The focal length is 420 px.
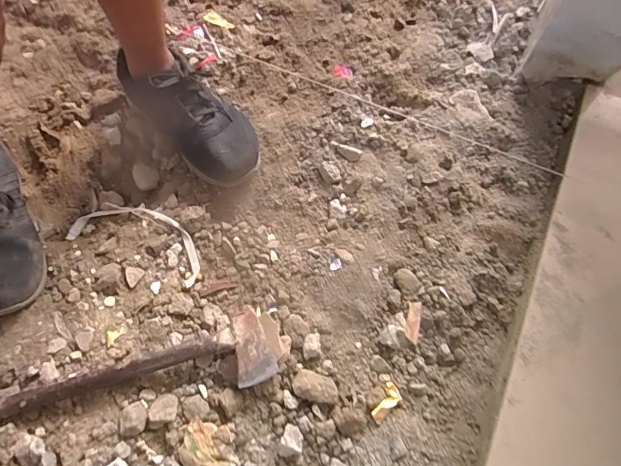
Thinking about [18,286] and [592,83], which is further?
[592,83]

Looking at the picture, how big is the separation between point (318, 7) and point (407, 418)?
70.5cm

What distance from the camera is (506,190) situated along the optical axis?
0.591m

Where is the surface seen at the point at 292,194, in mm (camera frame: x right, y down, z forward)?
(-26, -54, 586)

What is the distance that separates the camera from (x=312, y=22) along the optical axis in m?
0.755

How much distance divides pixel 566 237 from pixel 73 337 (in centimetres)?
59.6

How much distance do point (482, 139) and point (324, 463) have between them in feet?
1.594

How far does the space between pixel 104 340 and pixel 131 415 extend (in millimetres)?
97

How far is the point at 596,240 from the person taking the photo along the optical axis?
1.665 ft

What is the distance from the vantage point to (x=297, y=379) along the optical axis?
461 millimetres

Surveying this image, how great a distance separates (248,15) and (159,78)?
0.991 feet

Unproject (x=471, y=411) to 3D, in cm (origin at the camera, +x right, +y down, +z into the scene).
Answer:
(17.6, 19.5, 45.8)

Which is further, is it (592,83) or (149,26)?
(592,83)

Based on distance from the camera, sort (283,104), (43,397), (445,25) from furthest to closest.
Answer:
(445,25), (283,104), (43,397)

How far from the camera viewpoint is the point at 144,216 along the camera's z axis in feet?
1.842

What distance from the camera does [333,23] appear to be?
75.8 cm

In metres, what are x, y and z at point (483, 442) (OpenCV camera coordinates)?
(0.176, 0.214, 0.428)

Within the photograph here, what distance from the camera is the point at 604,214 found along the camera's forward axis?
52.9 cm

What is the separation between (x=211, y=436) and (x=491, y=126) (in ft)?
1.847

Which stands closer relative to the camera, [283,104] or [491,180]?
[491,180]

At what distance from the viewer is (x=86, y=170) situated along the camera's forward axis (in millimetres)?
605

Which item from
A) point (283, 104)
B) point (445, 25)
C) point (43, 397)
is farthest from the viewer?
point (445, 25)

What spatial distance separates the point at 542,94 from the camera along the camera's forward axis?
66.8 centimetres
